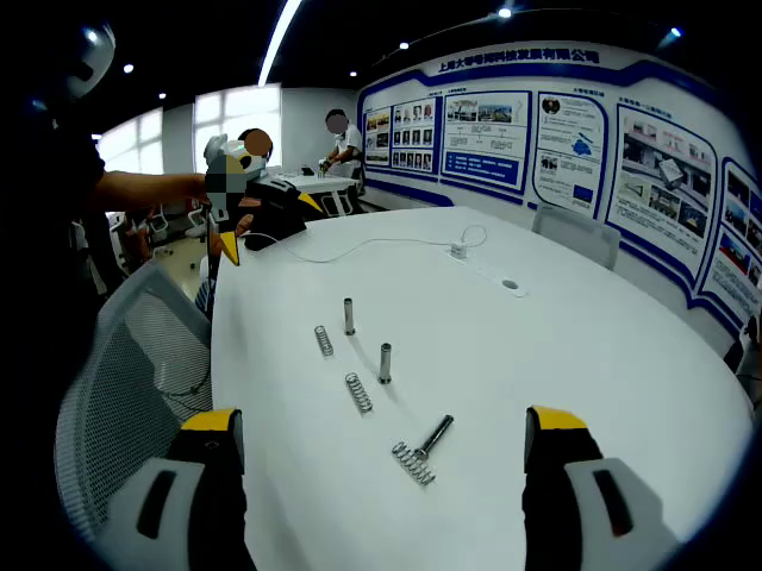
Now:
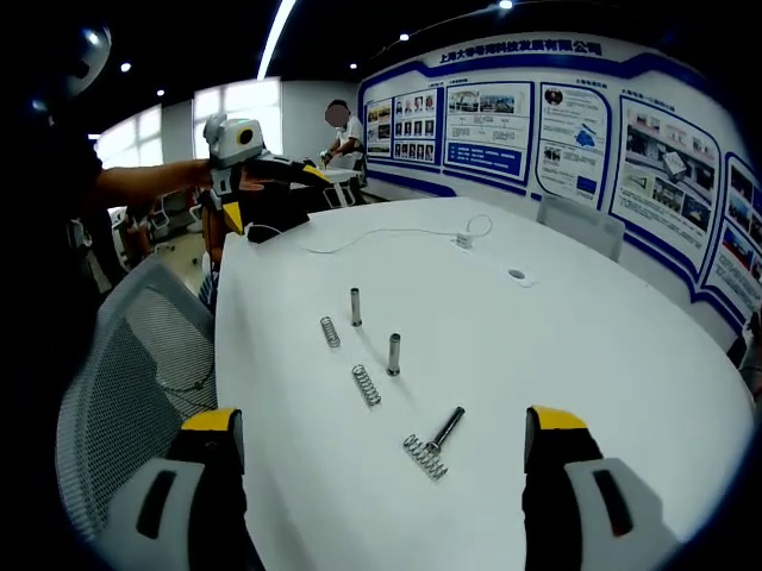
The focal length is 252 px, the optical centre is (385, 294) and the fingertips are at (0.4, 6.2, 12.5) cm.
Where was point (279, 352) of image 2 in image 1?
[274, 359]
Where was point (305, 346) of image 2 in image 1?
[300, 354]
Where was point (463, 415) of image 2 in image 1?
[451, 422]
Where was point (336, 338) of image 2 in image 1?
[329, 347]
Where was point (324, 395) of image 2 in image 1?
[318, 402]
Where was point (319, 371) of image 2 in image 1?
[314, 379]
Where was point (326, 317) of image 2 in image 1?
[320, 325]
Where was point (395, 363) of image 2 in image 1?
[387, 372]
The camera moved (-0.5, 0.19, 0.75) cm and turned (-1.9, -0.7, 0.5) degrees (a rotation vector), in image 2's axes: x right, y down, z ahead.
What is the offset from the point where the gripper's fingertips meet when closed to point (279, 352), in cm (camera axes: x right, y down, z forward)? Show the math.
In image 1: (274, 359)
Lens distortion: small
Without the rotation = (274, 359) rotated by (1.9, 0.7, -0.5) degrees = (279, 351)
Shift in y = 351 - 352 = -1 px, too small to triangulate
Depth ≈ 31.3 cm
Right of the camera ≈ -14.4 cm
Down from the camera ≈ 7.9 cm
From the fingertips = (right, down, depth) - fingertips = (-14.4, 7.9, 31.3) - (0.4, 6.2, 12.5) = (-14.8, 1.7, 18.8) cm
Between the fingers? no
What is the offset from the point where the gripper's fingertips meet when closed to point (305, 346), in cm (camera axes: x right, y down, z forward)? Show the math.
In image 1: (300, 354)
Lens distortion: small
Without the rotation = (300, 354) rotated by (1.9, 0.7, -0.5) degrees = (305, 346)
Shift in x = 305 - 305 = 0 px, too small to triangulate
Depth ≈ 32.5 cm
Right of the camera ≈ -10.9 cm
Down from the camera ≈ 7.1 cm
From the fingertips = (right, down, depth) - fingertips = (-10.9, 7.1, 32.5) - (0.4, 6.2, 12.5) = (-11.3, 0.9, 20.0) cm
Between the fingers? no
